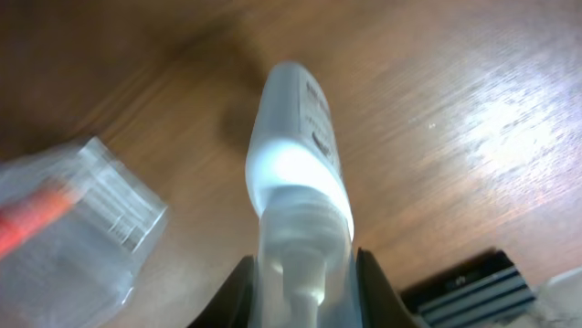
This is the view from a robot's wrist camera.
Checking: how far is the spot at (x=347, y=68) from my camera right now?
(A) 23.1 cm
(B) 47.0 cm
A
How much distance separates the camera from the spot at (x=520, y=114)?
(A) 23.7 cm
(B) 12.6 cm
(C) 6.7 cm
A
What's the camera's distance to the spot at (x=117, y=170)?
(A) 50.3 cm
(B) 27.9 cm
B
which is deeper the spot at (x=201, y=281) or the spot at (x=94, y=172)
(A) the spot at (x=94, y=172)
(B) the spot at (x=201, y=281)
B
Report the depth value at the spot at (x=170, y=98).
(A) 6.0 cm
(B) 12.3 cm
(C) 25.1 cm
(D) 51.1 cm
C
